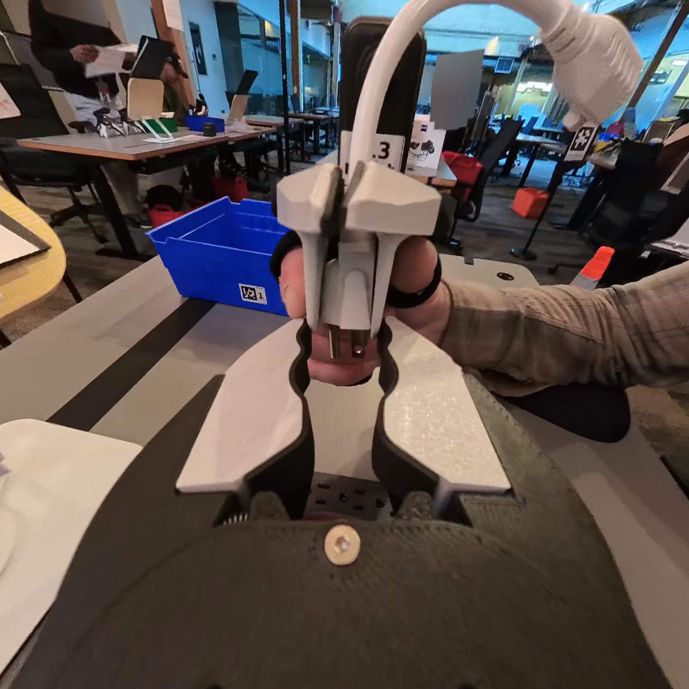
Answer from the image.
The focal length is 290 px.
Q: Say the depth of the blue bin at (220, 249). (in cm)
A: Roughly 37.8 cm from the viewpoint.
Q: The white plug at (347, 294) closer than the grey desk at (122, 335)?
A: yep
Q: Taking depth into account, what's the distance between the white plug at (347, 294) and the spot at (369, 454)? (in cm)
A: About 21.3 cm apart.
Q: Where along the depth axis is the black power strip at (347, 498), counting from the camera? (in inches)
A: It's roughly 8.9 in from the lens.
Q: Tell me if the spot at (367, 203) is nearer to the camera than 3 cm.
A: nope
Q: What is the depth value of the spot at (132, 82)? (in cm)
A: Close to 178.1 cm.
